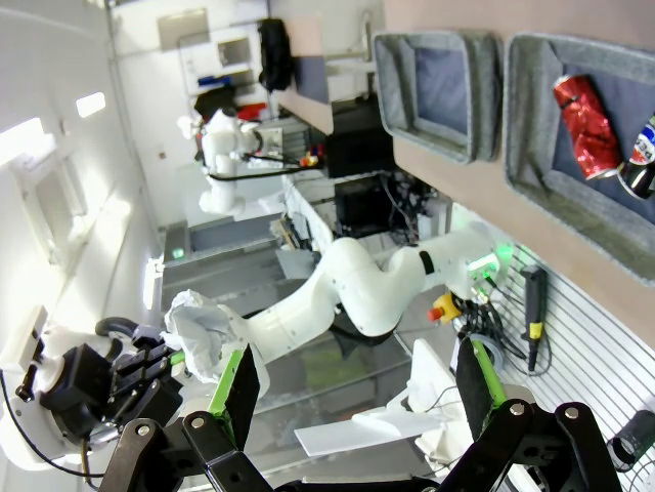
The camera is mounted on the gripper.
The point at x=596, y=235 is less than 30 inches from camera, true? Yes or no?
Yes.
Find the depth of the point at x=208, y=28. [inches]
The point at x=208, y=28 sits about 192.9 inches away.
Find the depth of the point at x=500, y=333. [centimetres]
Its depth is about 86.9 centimetres.
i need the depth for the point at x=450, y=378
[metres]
That's 1.036 metres.
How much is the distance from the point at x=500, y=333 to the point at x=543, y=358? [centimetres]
Around 14.0 centimetres, point to point.
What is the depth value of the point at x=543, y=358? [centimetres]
The point at x=543, y=358 sits about 75.2 centimetres away.
